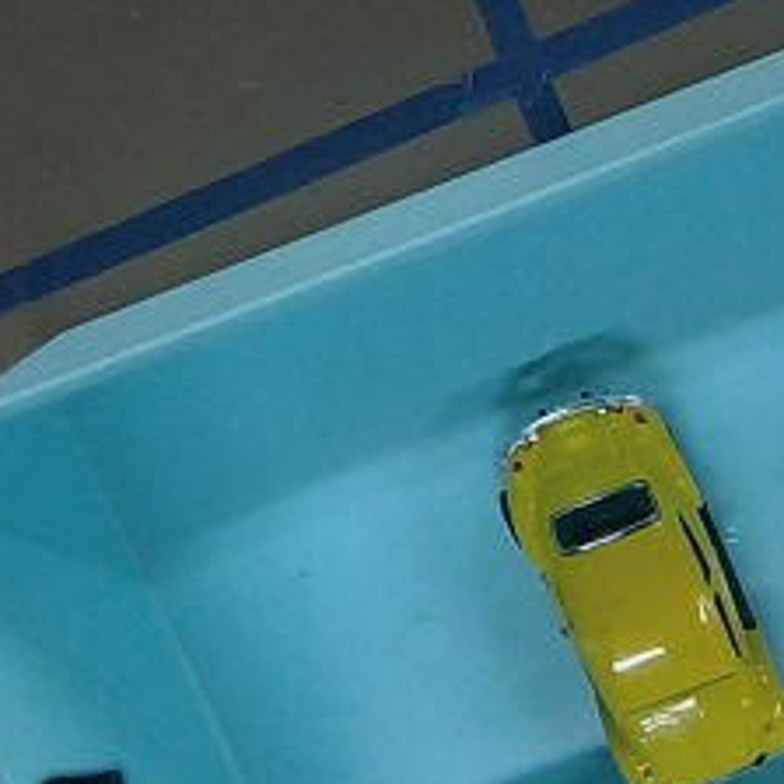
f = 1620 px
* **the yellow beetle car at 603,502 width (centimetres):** 4.3
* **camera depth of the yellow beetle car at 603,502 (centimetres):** 38.9
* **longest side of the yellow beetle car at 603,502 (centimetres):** 10.4
